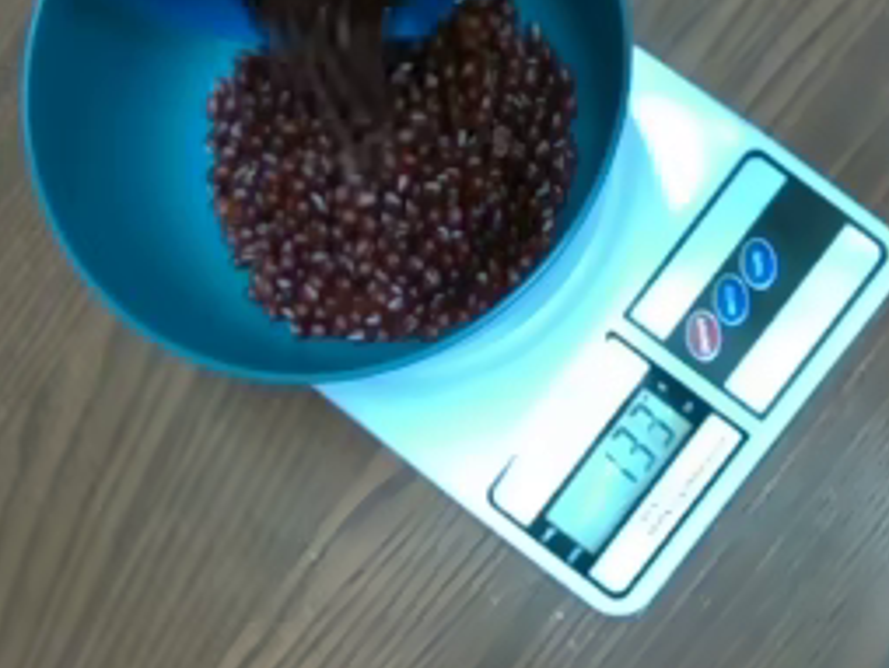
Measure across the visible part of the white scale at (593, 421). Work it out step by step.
True size ≈ 15.0 cm
Edge pixels: (475, 511), (765, 139)
Size in pixels = sqrt((765 - 475)^2 + (511 - 139)^2) = 472 px
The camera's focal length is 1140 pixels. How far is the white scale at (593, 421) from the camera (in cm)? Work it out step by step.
Depth = focal length * true size / size in pixels = 1140 * 15.0 / 472 = 36.2 cm
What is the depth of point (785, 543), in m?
0.371
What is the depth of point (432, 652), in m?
0.385
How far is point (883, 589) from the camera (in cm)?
36.5
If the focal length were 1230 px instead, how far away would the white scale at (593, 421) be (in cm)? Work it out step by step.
Depth = focal length * true size / size in pixels = 1230 * 15.0 / 472 = 39.1 cm
